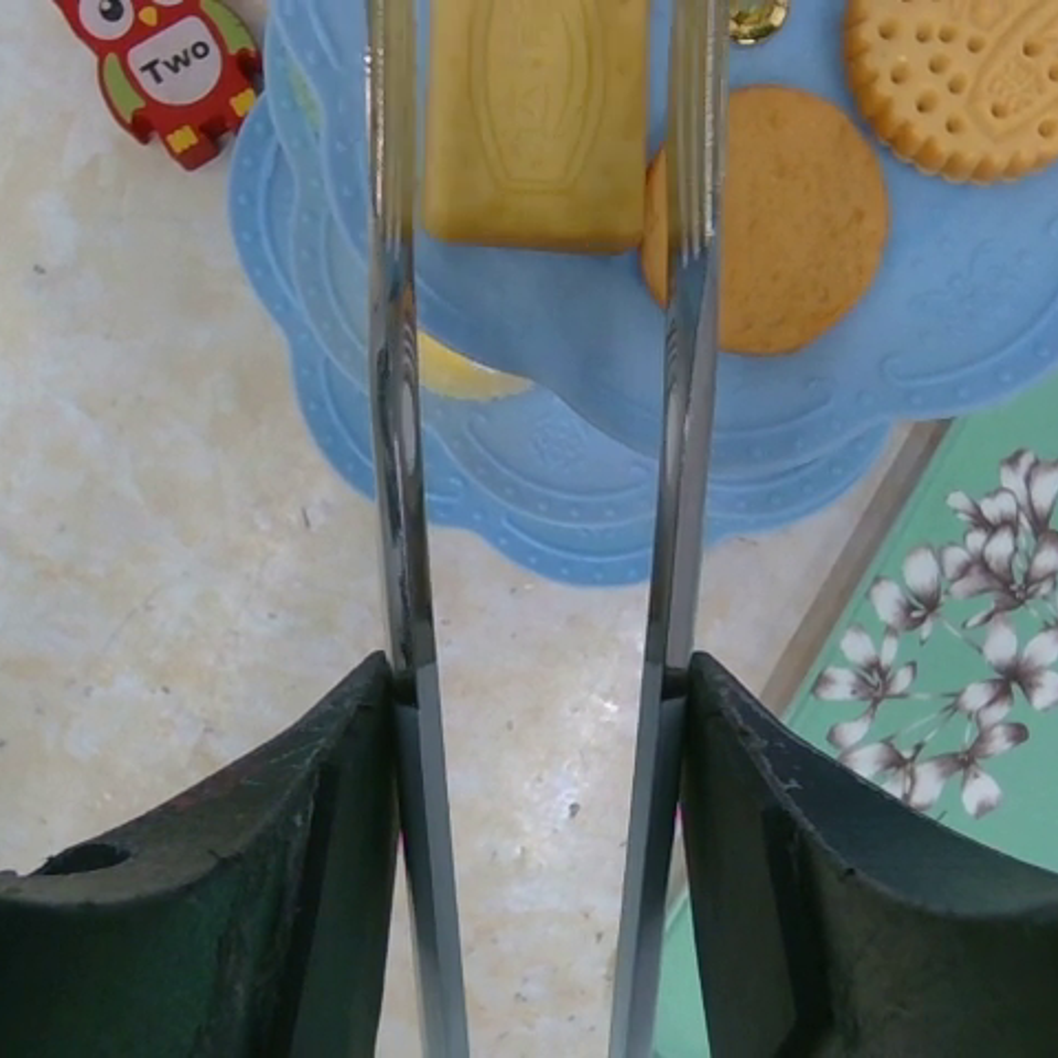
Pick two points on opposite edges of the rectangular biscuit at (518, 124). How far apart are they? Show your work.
Real span ≈ 3.5 cm
Edge pixels: (425, 122), (643, 127)
Span in the image = √((643 - 425)² + (127 - 122)²) = 218 px
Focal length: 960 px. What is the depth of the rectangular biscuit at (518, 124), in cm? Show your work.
Depth = focal length · real span / span in the image = 960 · 3.5 / 218 = 15.4 cm
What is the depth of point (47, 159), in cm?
33.6
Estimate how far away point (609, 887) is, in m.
0.393
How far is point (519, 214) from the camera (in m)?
0.154
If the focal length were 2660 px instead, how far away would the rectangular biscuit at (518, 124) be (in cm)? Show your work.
Depth = focal length · real span / span in the image = 2660 · 3.5 / 218 = 42.7 cm
